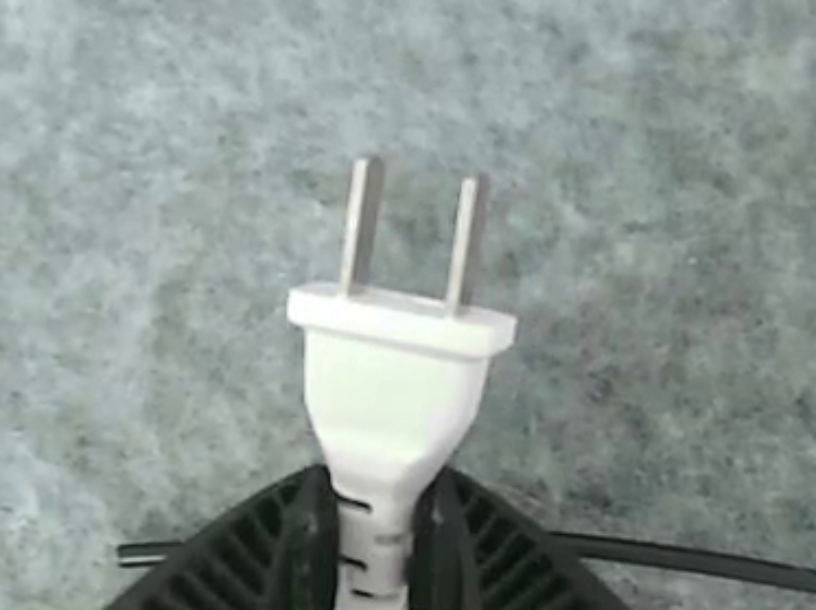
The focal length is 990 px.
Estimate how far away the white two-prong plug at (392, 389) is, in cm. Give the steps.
Actual span ≈ 2.1 cm
Endpoints: (304, 354), (471, 421)
Span in the image = sqrt((471 - 304)^2 + (421 - 354)^2) = 180 px
Depth = focal length * actual span / span in the image = 990 * 2.1 / 180 = 11.6 cm
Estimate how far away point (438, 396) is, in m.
0.111
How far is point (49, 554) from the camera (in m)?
0.143
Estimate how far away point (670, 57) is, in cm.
13.8
